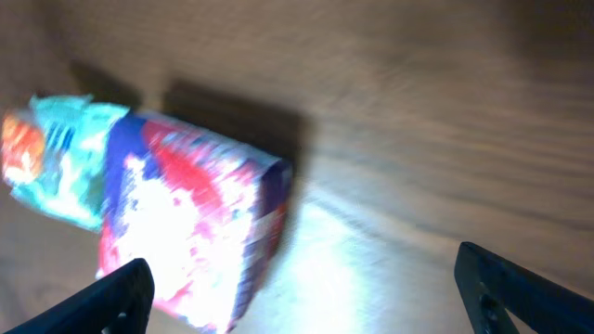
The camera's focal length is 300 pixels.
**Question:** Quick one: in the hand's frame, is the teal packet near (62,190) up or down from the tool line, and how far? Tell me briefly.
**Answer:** Go 49 millimetres down.

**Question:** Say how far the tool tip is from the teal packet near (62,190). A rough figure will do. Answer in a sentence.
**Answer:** The distance from the fingertips to the teal packet near (62,190) is 242 millimetres.

